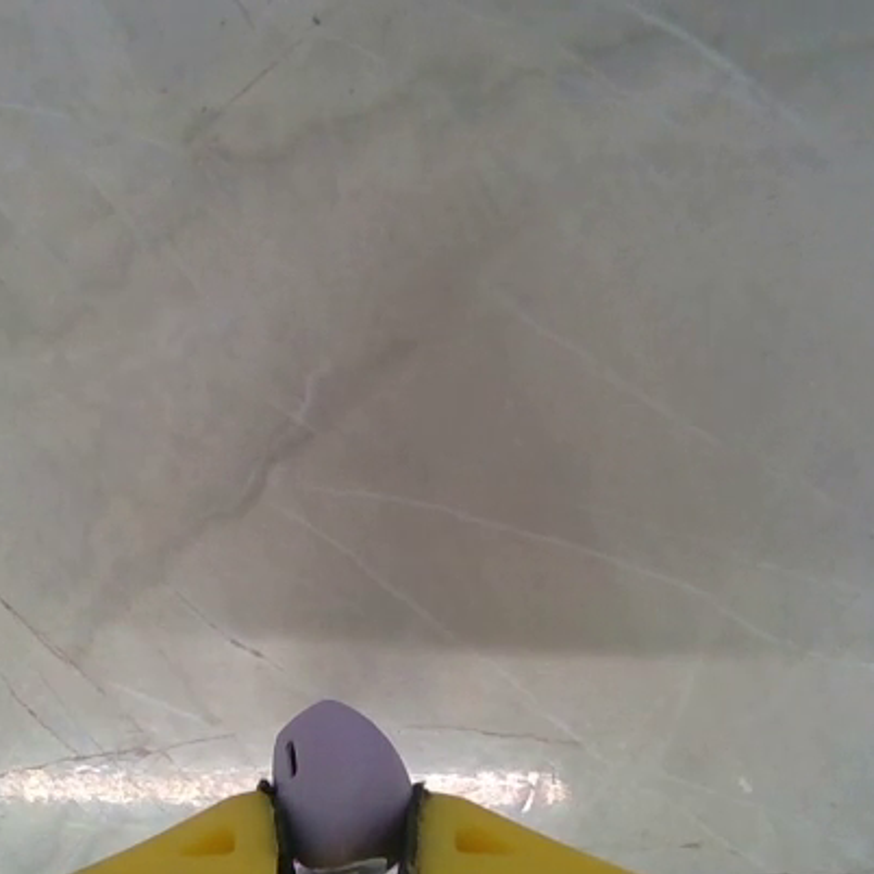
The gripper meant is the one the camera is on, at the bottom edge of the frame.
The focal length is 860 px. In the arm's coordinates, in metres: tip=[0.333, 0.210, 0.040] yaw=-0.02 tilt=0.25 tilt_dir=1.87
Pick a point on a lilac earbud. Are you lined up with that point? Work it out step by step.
Lilac earbud: pixel (340, 781)
Going straight down, the gripper lands at: (346, 846)
Gap right in the picture ≈ 0.000 m
Gap up in the picture ≈ 0.009 m
Picture right, in the arm's axes = (cos(yaw), sin(yaw)) = (cos(-0.02), sin(-0.02)) = (1.000, -0.020)
Picture up, in the arm's axes = (-sin(yaw), cos(yaw)) = (0.020, 1.000)
Move = gap right × picture right + gap up × picture up = 0.000 × (1.000, -0.020) + 0.009 × (0.020, 1.000) = (0.000, 0.009) m
New position = tip + move = (0.333, 0.210) + (0.000, 0.009) = (0.333, 0.219) m
Length of the move = √(0.000² + 0.009²) = 0.009 m
Lined up (within 0.02 m)? 0.009 < 0.02, so yes
